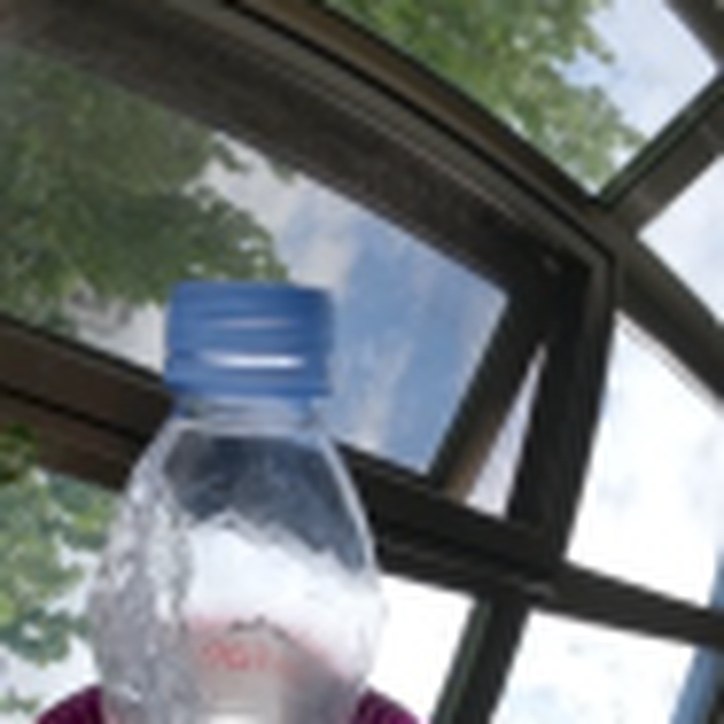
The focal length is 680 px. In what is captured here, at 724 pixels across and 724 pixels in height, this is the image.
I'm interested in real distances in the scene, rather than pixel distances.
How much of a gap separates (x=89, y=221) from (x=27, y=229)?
7.2cm

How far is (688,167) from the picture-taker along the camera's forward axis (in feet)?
3.531

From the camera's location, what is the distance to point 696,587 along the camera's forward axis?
4.948 ft

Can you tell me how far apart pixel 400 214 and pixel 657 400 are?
30.87 inches

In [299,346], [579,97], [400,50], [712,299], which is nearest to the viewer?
[299,346]

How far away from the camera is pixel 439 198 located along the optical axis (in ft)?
3.267

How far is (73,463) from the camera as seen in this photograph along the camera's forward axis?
68.2cm

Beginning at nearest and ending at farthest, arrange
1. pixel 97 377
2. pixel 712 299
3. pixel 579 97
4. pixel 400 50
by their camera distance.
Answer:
pixel 97 377 < pixel 400 50 < pixel 579 97 < pixel 712 299

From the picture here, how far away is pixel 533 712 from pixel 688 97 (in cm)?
112.7

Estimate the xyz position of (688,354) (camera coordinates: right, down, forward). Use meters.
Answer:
(0.767, -0.032, 1.449)

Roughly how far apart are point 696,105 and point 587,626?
97.9 cm

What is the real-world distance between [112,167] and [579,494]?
818 mm

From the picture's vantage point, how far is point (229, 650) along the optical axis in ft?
0.278

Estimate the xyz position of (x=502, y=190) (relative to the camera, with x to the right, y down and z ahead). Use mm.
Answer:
(217, -257, 992)

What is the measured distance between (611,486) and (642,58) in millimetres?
790

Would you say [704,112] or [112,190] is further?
[704,112]

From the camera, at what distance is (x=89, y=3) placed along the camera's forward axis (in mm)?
714

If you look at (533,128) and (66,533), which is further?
(533,128)

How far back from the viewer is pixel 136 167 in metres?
0.750

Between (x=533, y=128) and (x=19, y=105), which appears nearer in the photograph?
(x=19, y=105)

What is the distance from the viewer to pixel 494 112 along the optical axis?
3.390 ft

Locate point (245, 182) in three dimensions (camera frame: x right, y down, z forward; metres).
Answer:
(-0.139, -0.226, 0.825)

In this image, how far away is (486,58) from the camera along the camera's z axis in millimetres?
959
